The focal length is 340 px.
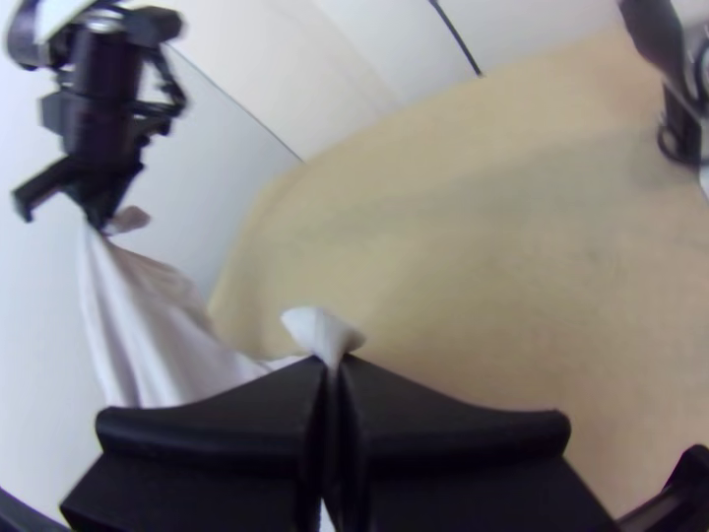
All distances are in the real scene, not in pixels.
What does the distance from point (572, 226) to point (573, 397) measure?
12.4 centimetres

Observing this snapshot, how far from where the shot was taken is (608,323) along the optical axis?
0.538ft

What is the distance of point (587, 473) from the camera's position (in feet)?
0.413

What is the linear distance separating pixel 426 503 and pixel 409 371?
21.4cm

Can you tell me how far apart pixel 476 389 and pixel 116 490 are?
21.0 cm

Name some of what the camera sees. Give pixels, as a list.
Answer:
- t-shirt (325,331)

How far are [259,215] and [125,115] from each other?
401 millimetres

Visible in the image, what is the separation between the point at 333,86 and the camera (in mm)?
1278

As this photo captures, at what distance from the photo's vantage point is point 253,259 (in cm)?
51.1

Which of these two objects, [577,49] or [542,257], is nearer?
[542,257]

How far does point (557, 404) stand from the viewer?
161 millimetres

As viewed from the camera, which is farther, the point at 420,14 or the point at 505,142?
the point at 420,14

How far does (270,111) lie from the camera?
94.8cm

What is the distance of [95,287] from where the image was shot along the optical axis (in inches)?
9.22

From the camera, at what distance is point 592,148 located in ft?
0.755

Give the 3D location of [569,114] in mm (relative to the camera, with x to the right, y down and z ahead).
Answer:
(216, -150, 264)

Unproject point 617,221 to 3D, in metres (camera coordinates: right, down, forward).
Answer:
(0.191, -0.033, 0.189)

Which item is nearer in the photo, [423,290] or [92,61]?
[92,61]
